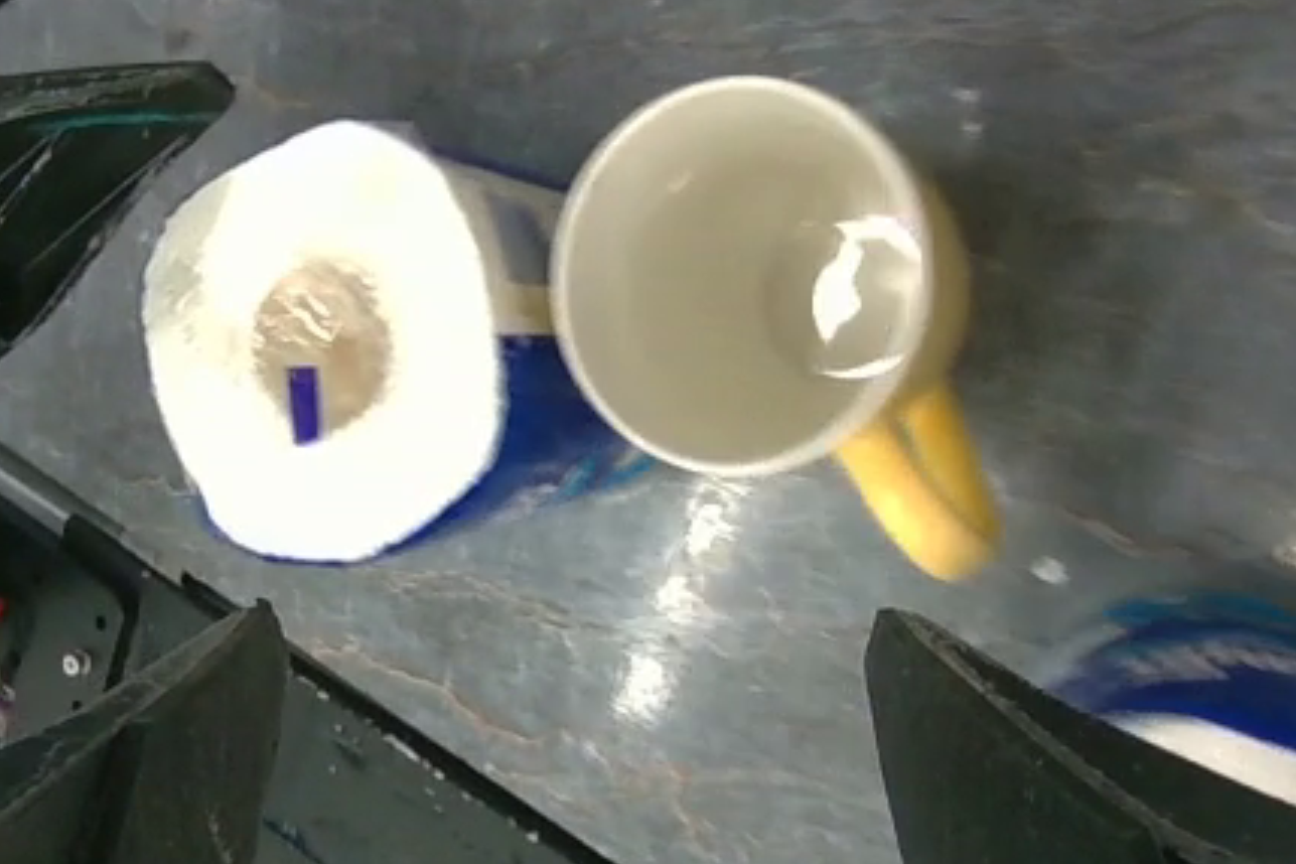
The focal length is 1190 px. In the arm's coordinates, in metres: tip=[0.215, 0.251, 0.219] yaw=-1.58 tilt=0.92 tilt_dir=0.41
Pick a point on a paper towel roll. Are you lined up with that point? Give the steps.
Paper towel roll: at (348, 333)
Where the gripper would land if it went straight down: (926, 511)
Offset right in the image ≈ -0.109 m
Offset up in the image ≈ 0.047 m
Image right, in the arm's axes = (cos(yaw), sin(yaw)) = (cos(-1.58), sin(-1.58)) = (-0.009, -1.000)
Image up, in the arm's axes = (-sin(yaw), cos(yaw)) = (1.000, -0.009)
Move = offset right × image right + offset up × image up = -0.109 × (-0.009, -1.000) + 0.047 × (1.000, -0.009) = (0.048, 0.109) m
New position = tip + move = (0.215, 0.251) + (0.048, 0.109) = (0.263, 0.360) m
Distance to move = √(0.048² + 0.109²) = 0.119 m
Lined up (within 0.02 m)? 0.119 ≥ 0.02, so no
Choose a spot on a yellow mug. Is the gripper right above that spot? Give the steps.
Yellow mug: at (759, 276)
Where the gripper would land if it went straight down: (926, 511)
Offset right in the image ≈ -0.044 m
Offset up in the image ≈ 0.066 m
Image right, in the arm's axes = (cos(yaw), sin(yaw)) = (cos(-1.58), sin(-1.58)) = (-0.009, -1.000)
Image up, in the arm's axes = (-sin(yaw), cos(yaw)) = (1.000, -0.009)
Move = offset right × image right + offset up × image up = -0.044 × (-0.009, -1.000) + 0.066 × (1.000, -0.009) = (0.066, 0.043) m
New position = tip + move = (0.215, 0.251) + (0.066, 0.043) = (0.281, 0.294) m
Distance to move = √(0.066² + 0.043²) = 0.079 m
Lined up (within 0.02 m)? 0.079 ≥ 0.02, so no
